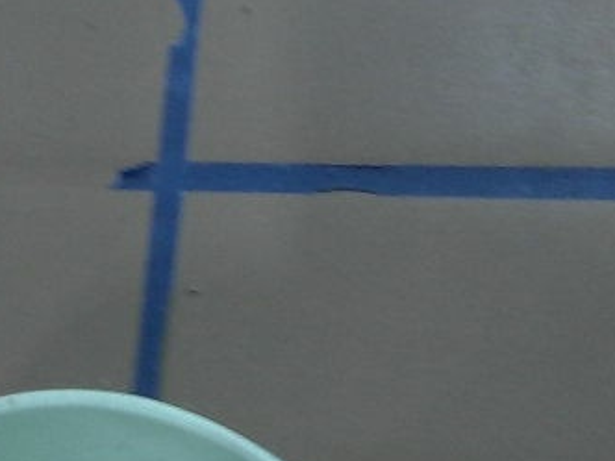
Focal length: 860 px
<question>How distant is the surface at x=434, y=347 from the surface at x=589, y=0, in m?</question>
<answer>0.117 m.</answer>
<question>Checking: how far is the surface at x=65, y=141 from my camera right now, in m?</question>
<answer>0.292 m.</answer>
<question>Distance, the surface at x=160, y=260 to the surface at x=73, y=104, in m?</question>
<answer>0.064 m.</answer>
